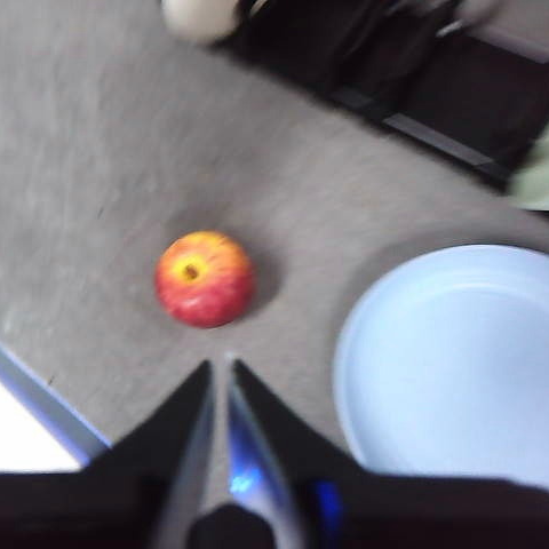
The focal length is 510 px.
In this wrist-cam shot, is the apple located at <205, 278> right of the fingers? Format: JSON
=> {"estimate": false}
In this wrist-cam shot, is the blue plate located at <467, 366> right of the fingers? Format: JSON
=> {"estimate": true}
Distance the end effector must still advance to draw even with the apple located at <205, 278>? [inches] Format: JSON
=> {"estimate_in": 8.9}
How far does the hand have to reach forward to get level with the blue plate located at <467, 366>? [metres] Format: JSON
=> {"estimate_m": 0.200}
